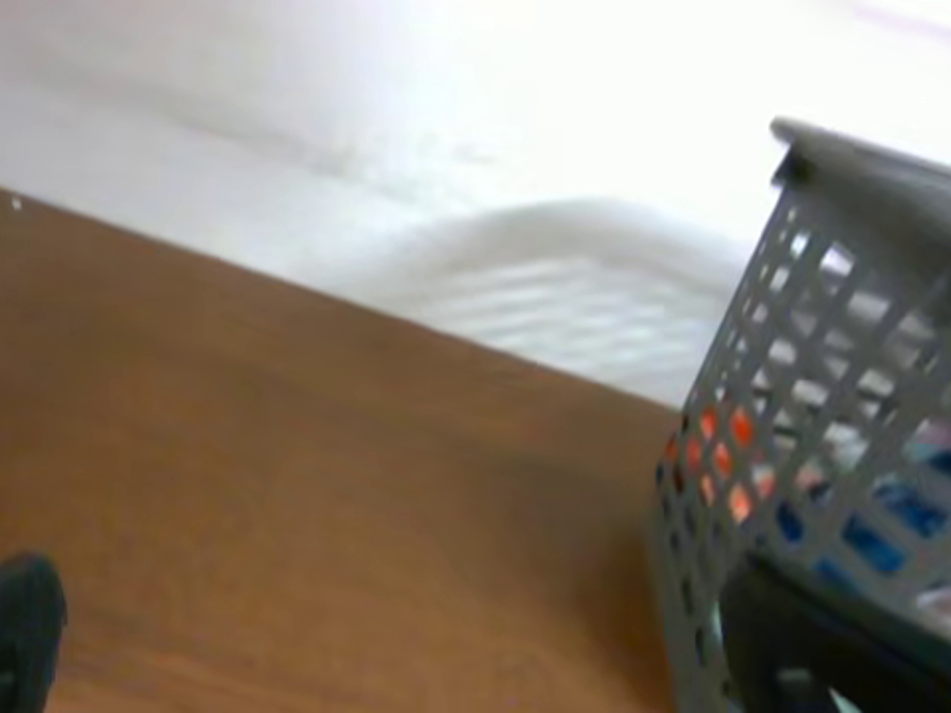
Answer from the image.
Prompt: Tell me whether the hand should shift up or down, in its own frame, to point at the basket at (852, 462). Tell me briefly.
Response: Move down.

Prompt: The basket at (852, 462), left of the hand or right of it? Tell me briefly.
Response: right

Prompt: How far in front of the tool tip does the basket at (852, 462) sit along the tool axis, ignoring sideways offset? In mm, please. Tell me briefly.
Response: Around 135 millimeters forward.

